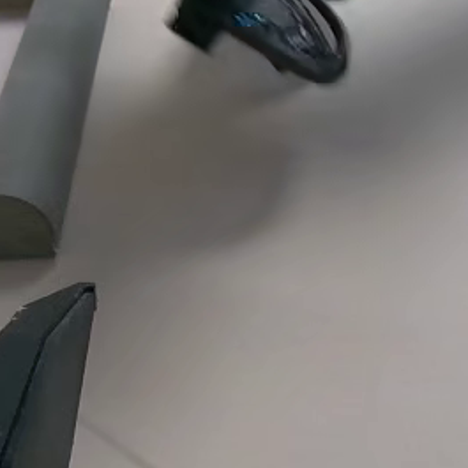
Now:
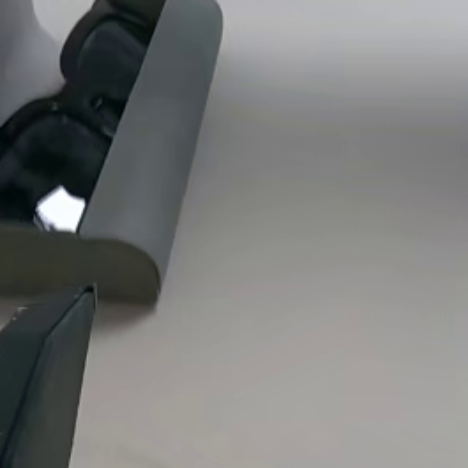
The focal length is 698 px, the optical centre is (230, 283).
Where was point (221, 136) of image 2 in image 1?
[113, 91]
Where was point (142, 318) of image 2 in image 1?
[42, 273]
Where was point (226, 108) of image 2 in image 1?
[117, 63]
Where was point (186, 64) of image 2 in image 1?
[70, 20]
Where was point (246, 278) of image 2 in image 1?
[140, 225]
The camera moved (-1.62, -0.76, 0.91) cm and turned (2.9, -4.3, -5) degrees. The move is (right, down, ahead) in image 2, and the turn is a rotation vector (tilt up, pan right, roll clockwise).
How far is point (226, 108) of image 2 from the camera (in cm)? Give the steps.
Same point in image 1: (117, 63)
Lens distortion: small
With the camera's turn undone = (117, 63) rotated by (-2.9, 4.3, 5) degrees = (189, 96)
Parallax in x = 189 - 226 = -37 px
Pixels from centre = 189 - 230 = -41 px
Depth = (focal length × move right - pixels from centre × move ahead) / parallax = (698 × (-1.62) - (-41) × 0.91) / (-37) = (-1130.76 - (-37.31)) / (-37) = -1093.45 / (-37) = 29.6 cm
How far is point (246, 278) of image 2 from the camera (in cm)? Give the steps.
Same point in image 1: (140, 225)
Lens distortion: small
With the camera's turn undone = (140, 225) rotated by (-2.9, 4.3, 5) degrees = (197, 255)
Parallax in x = 197 - 246 = -49 px
Pixels from centre = 197 - 230 = -33 px
Depth = (focal length × move right - pixels from centre × move ahead) / parallax = (698 × (-1.62) - (-33) × 0.91) / (-49) = (-1130.76 - (-30.03)) / (-49) = -1100.73 / (-49) = 22.5 cm
